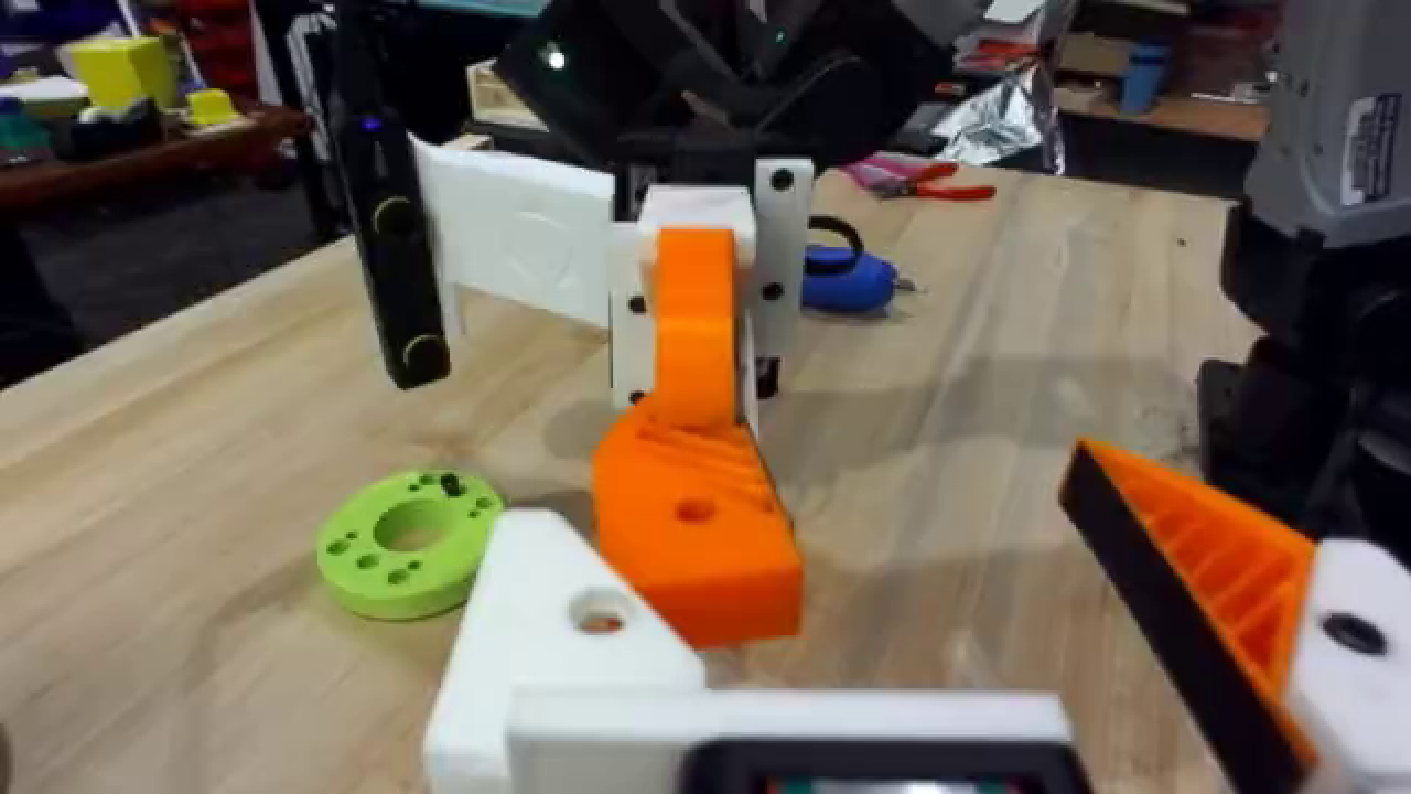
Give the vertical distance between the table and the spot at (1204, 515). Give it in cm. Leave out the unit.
17.2
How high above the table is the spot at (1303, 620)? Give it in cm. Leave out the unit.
17.3
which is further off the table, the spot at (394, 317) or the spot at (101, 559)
spot at (394, 317)
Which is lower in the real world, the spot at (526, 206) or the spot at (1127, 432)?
spot at (1127, 432)
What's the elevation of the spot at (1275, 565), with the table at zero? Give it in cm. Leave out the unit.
16.9
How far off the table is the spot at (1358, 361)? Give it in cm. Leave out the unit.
10.5
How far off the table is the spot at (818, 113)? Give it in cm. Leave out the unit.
19.9
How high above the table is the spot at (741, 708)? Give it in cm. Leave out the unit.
20.8
